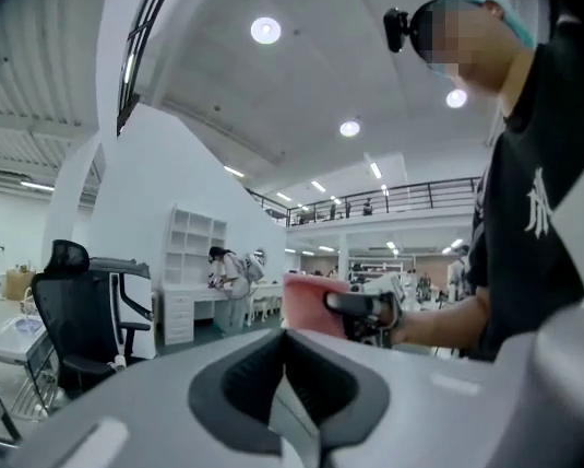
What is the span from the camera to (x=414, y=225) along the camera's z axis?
3999 millimetres

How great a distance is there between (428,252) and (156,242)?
683.1 cm

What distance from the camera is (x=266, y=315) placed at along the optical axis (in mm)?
3466

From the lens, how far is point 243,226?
3.441 meters

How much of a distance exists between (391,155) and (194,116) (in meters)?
6.602

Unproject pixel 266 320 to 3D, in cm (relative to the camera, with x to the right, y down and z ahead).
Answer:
(-52.4, 186.2, 323.1)

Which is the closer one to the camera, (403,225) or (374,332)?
(374,332)

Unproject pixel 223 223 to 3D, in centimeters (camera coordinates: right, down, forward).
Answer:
(-129.6, -20.9, 297.3)

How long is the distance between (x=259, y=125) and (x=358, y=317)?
6262 millimetres

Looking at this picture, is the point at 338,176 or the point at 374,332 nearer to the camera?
the point at 374,332

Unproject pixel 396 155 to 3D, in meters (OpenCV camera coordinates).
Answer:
(3.380, -2.548, 4.678)

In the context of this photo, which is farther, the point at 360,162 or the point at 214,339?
the point at 360,162

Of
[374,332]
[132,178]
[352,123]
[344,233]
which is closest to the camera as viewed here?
[374,332]

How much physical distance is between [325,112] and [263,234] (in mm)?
4064

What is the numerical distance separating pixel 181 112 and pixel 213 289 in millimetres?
5861

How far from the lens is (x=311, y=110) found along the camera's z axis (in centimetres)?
441.5

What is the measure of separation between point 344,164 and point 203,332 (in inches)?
243.95

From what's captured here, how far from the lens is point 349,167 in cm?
545.8

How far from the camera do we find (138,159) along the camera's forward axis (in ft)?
6.315

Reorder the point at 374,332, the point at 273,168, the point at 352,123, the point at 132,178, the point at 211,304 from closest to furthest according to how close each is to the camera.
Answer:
the point at 374,332, the point at 132,178, the point at 211,304, the point at 352,123, the point at 273,168

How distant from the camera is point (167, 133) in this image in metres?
2.296

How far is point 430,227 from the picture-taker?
3750 millimetres

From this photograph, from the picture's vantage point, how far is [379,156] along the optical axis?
4.973 metres
